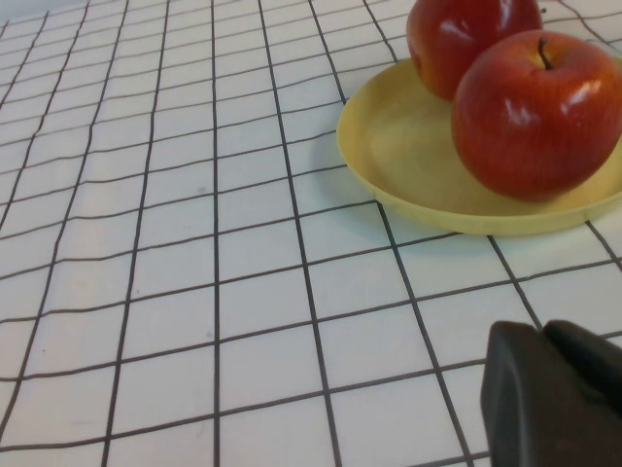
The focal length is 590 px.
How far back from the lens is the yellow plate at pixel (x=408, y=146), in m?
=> 0.363m.
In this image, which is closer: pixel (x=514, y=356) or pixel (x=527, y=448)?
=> Pixel (x=527, y=448).
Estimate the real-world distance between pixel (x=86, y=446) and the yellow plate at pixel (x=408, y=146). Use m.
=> 0.241m.
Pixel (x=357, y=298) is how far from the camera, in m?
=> 0.286m.
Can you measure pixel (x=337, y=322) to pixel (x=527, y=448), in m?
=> 0.204m.
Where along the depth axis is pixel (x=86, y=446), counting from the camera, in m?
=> 0.254m.
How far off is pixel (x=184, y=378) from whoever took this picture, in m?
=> 0.270m.
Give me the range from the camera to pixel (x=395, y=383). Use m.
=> 0.248m.
